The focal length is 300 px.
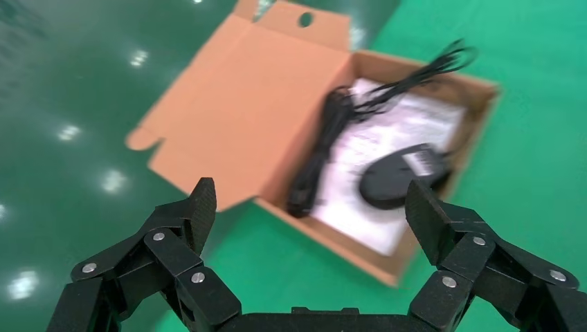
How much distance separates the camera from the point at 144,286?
0.337 feet

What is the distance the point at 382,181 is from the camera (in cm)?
34.7

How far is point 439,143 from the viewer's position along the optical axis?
0.355 meters

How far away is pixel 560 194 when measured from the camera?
0.292m

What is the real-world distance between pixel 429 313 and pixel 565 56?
0.412 m

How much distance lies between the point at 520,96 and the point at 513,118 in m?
0.029

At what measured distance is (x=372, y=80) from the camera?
17.04 inches

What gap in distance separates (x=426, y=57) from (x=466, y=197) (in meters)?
0.197

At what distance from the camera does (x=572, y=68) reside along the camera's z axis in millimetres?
329

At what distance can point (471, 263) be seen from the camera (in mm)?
92

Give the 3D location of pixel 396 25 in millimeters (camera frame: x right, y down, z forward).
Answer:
(149, -209, 434)

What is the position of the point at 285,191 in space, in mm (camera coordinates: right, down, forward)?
(-11, 29, 401)

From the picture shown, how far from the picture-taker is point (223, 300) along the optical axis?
0.258 ft

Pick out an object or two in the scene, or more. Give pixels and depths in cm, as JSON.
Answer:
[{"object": "box", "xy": [332, 238], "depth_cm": 35.9}]

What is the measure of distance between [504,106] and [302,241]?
0.923ft
